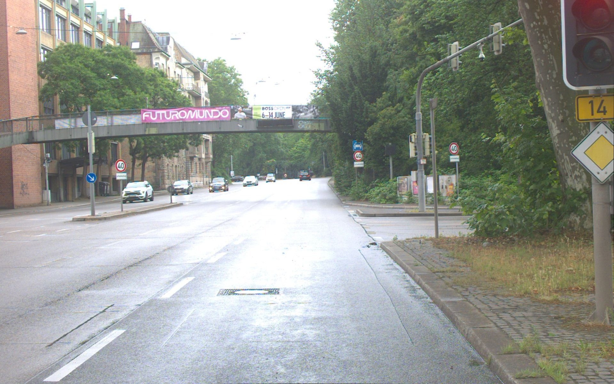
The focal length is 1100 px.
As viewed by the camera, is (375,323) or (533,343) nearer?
(533,343)

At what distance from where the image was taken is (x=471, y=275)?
14.6m

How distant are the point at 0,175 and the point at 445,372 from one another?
240 ft

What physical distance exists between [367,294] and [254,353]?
4802mm

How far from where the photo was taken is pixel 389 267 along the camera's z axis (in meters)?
18.3

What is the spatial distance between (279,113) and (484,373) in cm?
6661

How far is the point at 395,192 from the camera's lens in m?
57.5

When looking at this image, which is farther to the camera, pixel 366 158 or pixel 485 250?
pixel 366 158

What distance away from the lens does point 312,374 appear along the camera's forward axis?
862 cm

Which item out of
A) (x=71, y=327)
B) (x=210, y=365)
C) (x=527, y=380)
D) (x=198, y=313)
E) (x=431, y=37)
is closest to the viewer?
(x=527, y=380)

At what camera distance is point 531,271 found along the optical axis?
571 inches

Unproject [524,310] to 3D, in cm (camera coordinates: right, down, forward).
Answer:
(226, 126, 1131)

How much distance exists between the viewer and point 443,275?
15.7 metres

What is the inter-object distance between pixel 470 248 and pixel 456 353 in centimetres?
1130

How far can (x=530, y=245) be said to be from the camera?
2111cm

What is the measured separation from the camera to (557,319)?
10.6 metres

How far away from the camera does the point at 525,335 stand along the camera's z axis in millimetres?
9589

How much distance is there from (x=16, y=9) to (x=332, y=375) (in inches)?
2908

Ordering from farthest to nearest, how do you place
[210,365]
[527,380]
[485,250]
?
[485,250] → [210,365] → [527,380]

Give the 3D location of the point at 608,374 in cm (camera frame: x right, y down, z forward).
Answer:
(216, 131, 779)

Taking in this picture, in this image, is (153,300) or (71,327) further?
(153,300)

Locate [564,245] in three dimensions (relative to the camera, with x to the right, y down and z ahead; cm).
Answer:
(491, 108, 2069)

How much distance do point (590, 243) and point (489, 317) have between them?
34.0 feet
